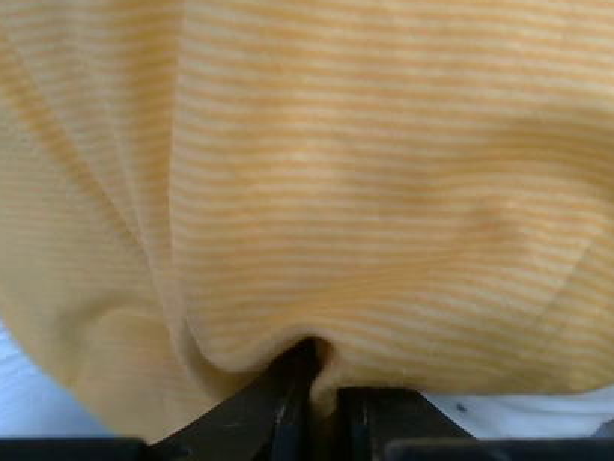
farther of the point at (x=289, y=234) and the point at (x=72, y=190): The point at (x=72, y=190)
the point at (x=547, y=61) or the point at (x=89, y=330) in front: The point at (x=547, y=61)
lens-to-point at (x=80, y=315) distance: 148 mm
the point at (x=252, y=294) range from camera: 108 mm
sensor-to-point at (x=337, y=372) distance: 100 mm
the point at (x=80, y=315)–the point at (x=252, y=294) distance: 61 mm
